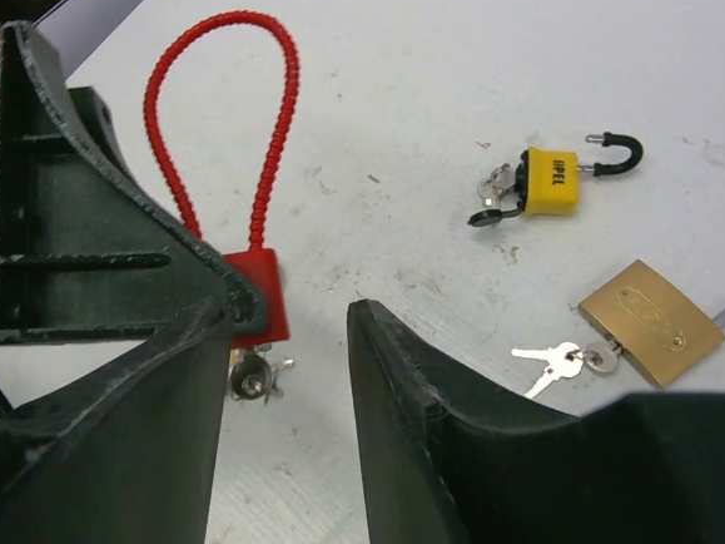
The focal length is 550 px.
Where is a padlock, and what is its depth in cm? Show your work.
Position in the image: (542, 179)
Edges: (549, 151), (561, 215)
Span in the image = sqrt((561 - 549)^2 + (215 - 151)^2) = 65 px
Actual span ≈ 4.7 cm
Depth = focal length * actual span / span in the image = 550 * 4.7 / 65 = 39.8 cm
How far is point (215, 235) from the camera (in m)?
0.481
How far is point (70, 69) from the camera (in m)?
0.666
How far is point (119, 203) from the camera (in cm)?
17.0
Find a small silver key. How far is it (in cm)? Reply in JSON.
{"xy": [561, 356], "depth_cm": 35.8}
